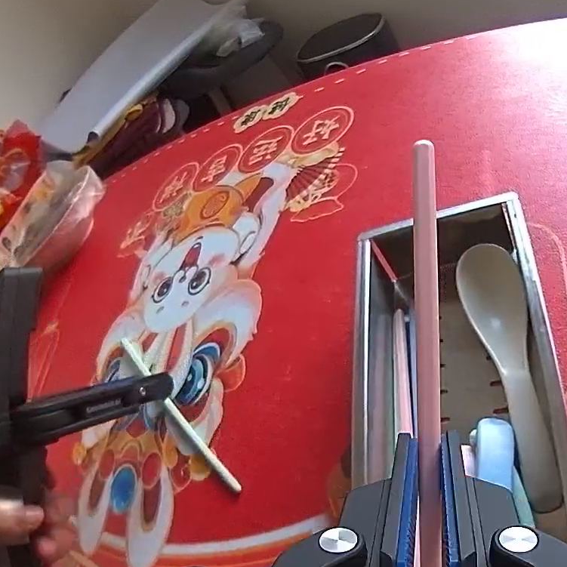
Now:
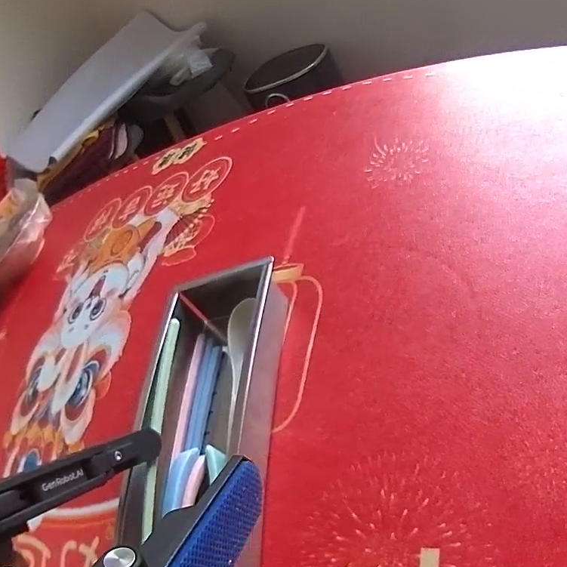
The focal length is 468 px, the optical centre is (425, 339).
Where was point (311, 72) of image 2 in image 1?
[371, 41]
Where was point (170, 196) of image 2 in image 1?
[273, 150]
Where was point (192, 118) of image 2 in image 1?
[235, 95]
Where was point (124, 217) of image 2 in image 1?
[210, 178]
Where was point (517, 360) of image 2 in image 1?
out of view
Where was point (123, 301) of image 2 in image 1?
[239, 268]
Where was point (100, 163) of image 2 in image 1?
[147, 138]
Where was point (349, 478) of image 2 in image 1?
out of view
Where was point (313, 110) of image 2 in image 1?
[441, 58]
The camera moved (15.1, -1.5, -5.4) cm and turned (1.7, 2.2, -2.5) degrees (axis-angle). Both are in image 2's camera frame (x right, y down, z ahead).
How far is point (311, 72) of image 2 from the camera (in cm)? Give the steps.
Same point in image 1: (371, 41)
Lens distortion: too large to triangulate
Depth by eye ≈ 99.1 cm
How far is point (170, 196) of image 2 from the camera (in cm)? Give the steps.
Same point in image 1: (273, 150)
Lens distortion: too large to triangulate
Depth by eye ≈ 50.9 cm
